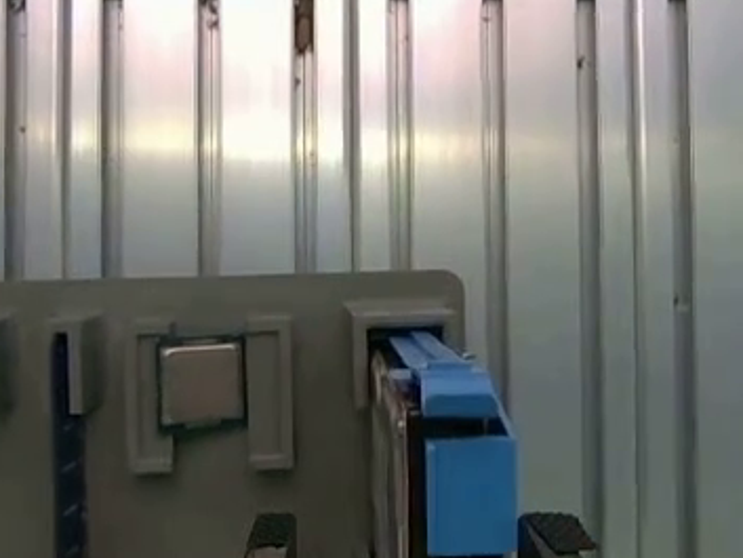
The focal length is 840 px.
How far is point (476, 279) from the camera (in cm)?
34.8
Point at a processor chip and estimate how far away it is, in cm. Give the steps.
Pixel: (196, 384)
Endpoints: (201, 340), (201, 426)
Apparent span = 426 - 340 = 86 px
Real span ~ 3.4 cm
Depth = focal length * real span / apparent span = 840 * 3.4 / 86 = 33.2 cm
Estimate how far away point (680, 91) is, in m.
0.358
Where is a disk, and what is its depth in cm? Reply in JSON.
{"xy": [445, 472], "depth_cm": 18.7}
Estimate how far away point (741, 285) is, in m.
0.353
